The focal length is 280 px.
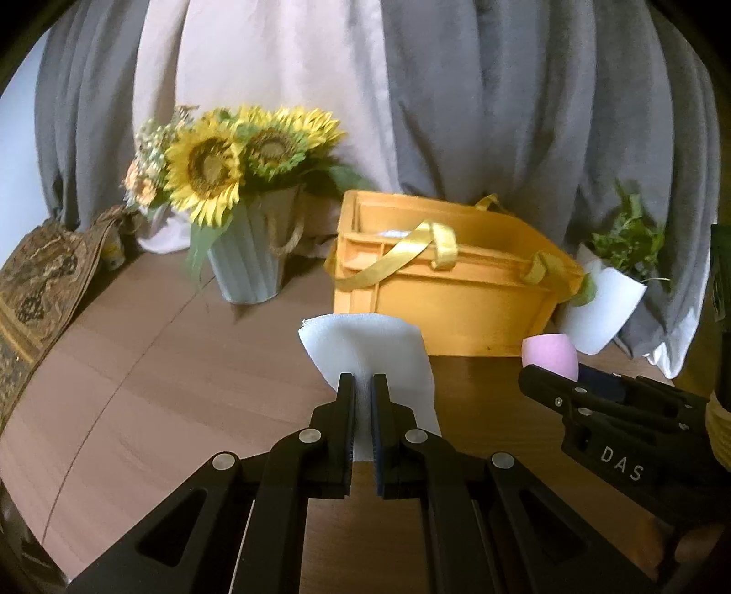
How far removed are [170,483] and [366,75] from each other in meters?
0.548

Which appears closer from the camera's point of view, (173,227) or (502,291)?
(502,291)

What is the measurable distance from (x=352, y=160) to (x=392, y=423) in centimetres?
41.2

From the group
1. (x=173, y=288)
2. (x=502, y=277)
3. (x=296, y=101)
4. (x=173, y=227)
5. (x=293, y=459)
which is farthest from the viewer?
(x=173, y=227)

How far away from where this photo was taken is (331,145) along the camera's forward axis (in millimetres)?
331

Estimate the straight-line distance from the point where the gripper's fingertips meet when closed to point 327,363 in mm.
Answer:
19

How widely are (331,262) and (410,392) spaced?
21.6 cm

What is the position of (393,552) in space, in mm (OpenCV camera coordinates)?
(24, 181, 152)

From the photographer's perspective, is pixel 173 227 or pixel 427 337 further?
pixel 173 227

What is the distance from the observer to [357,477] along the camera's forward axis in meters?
0.205

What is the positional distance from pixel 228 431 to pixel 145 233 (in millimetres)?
515

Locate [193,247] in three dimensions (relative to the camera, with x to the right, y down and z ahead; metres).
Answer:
(-0.169, -0.064, 0.241)

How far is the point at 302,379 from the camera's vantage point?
11.18 inches

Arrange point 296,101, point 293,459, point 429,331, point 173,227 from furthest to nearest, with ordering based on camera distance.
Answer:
point 173,227
point 296,101
point 429,331
point 293,459

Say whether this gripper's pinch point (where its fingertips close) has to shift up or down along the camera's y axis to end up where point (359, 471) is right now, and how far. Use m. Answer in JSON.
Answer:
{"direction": "down", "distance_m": 0.100}

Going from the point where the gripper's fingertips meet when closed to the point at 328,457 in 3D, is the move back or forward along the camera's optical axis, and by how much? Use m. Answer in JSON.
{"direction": "back", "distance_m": 0.060}

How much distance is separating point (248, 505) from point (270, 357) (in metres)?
0.256

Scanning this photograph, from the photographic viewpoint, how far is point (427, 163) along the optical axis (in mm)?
426

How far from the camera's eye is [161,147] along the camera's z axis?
193 millimetres

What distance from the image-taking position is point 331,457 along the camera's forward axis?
0.070m

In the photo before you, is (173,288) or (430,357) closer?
(430,357)

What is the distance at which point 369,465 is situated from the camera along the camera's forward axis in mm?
214

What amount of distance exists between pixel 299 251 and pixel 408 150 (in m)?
0.273

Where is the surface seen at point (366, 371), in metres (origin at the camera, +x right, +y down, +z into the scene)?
(0.002, 0.029, 0.131)

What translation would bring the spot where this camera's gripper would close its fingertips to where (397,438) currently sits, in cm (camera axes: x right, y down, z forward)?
(1.0, 0.2, -5.6)

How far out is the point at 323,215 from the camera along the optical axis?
459 mm

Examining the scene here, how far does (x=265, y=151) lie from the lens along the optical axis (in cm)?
22.1
